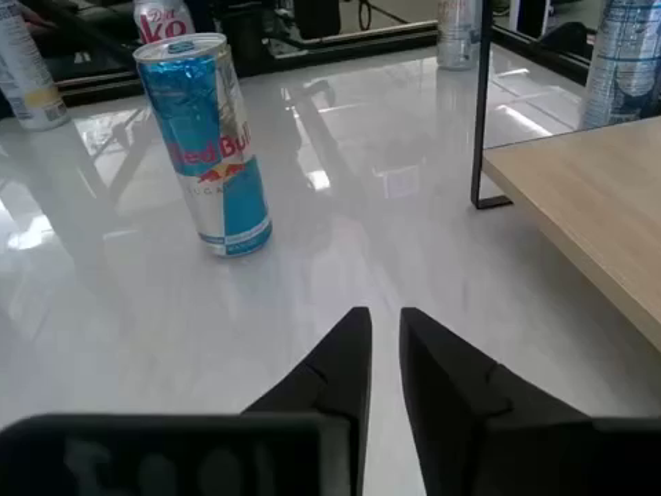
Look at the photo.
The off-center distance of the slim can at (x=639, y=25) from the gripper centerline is 0.202 metres to the right.
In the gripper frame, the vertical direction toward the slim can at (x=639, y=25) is up.
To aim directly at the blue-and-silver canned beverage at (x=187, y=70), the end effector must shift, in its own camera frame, up.
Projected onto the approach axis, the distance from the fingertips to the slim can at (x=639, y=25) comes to 0.261 metres.
